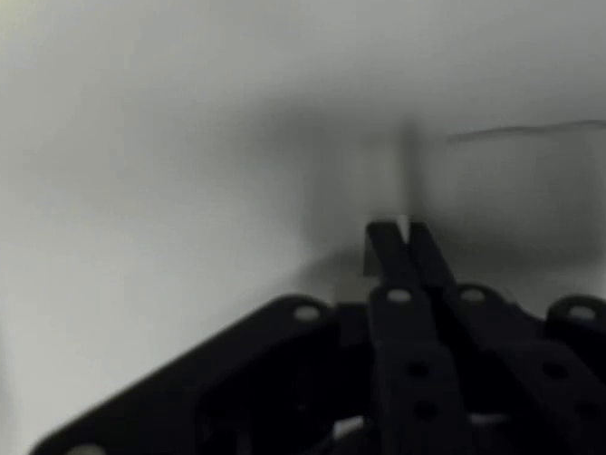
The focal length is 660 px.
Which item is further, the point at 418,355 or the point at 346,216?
the point at 346,216

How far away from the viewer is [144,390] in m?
0.100

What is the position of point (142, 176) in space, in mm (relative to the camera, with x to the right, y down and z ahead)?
(-44, -14, 181)

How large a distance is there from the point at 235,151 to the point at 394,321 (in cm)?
7.7

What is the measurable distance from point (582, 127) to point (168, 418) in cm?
13.0

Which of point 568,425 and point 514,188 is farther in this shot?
point 514,188

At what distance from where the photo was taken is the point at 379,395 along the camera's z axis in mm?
94

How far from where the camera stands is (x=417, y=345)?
0.106 m

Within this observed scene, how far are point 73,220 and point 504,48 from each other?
4.91 inches

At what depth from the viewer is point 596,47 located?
171 millimetres

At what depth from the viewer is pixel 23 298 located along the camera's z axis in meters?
0.187

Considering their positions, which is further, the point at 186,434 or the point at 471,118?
the point at 471,118

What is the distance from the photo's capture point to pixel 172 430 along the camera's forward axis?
9.2 cm

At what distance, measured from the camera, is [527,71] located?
0.173 metres

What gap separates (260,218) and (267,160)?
0.052 feet

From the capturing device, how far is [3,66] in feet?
0.585

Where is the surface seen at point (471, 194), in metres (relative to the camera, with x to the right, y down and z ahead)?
(0.044, -0.009, 0.175)

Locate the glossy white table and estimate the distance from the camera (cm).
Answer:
[97, 184], 18.2 cm
